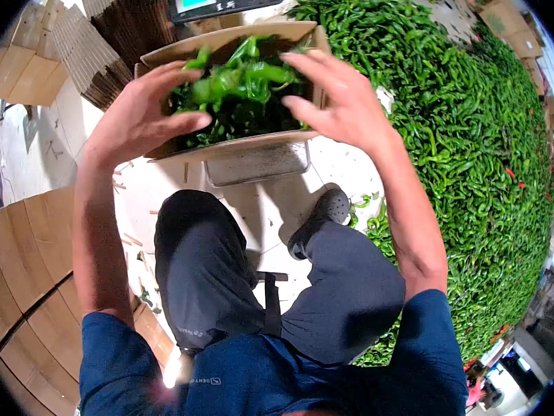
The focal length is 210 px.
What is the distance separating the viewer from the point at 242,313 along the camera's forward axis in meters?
0.351

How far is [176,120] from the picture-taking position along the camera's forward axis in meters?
0.187

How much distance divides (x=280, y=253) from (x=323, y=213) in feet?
0.697

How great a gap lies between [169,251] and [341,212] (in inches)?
20.97

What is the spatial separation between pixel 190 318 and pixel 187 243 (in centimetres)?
13.1

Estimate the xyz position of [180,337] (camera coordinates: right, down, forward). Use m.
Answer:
(-0.185, 0.246, 0.319)

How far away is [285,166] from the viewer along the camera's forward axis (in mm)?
575

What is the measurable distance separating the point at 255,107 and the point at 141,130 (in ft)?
0.887

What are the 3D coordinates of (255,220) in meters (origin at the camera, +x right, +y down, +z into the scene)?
(-0.070, 0.041, 0.694)

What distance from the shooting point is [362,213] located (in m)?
0.717

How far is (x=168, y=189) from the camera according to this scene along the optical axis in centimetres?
65.0

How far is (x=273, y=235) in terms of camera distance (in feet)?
2.335

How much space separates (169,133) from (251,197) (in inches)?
19.20

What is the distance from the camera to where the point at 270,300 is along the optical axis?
0.443 meters

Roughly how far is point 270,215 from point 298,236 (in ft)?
0.373

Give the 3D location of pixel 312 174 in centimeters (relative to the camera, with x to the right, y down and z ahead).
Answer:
(11.7, -10.9, 67.7)

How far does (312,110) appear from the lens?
0.738 ft

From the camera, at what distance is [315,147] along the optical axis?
65.7 cm
